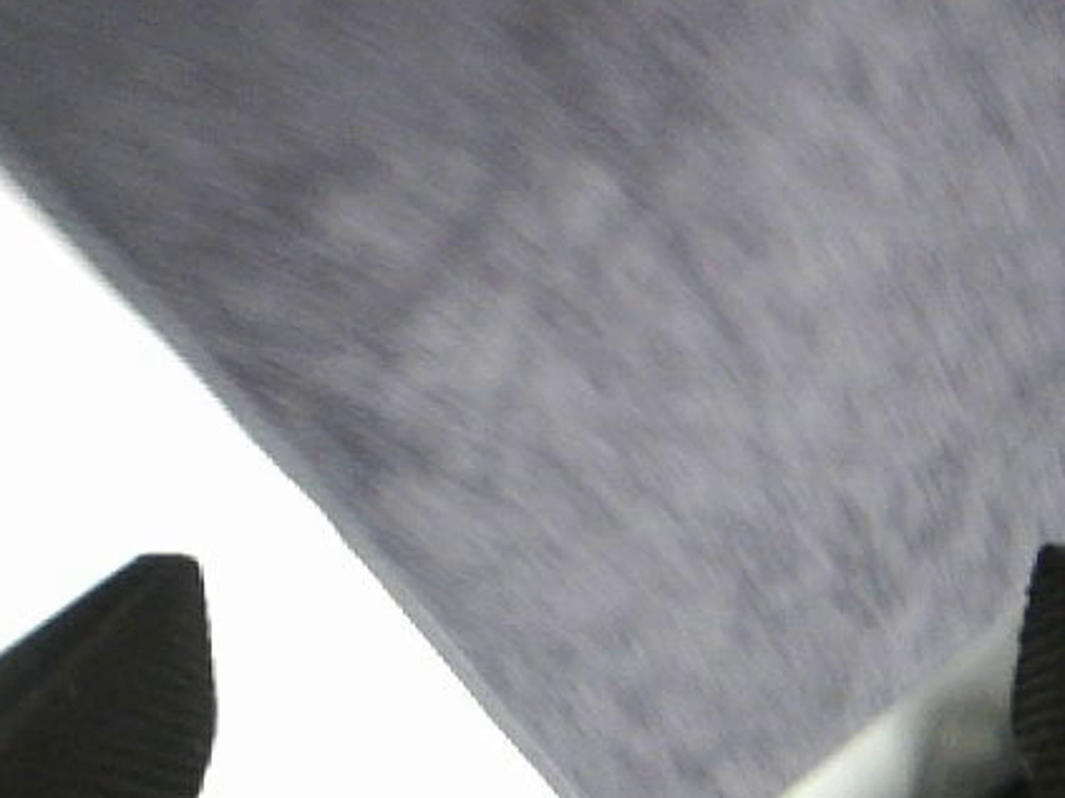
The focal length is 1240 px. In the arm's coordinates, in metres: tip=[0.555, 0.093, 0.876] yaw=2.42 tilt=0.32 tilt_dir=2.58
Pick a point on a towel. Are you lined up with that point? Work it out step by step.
Towel: pixel (749, 265)
Where the gripper would land: (384, 254)
Offset right in the image ≈ 0.082 m
Offset up in the image ≈ -0.009 m
Image right, in the arm's axes = (cos(yaw), sin(yaw)) = (cos(2.42), sin(2.42)) = (-0.751, 0.661)
Image up, in the arm's axes = (-sin(yaw), cos(yaw)) = (-0.661, -0.751)
Move = offset right × image right + offset up × image up = 0.082 × (-0.751, 0.661) + (-0.009) × (-0.661, -0.751) = (-0.056, 0.061) m
Goal = tip + move = (0.555, 0.093) + (-0.056, 0.061) = (0.499, 0.154) m
Length of the move = √((-0.056)² + 0.061²) = 0.083 m
Lined up (within 0.02 m)? 0.083 ≥ 0.02, so no
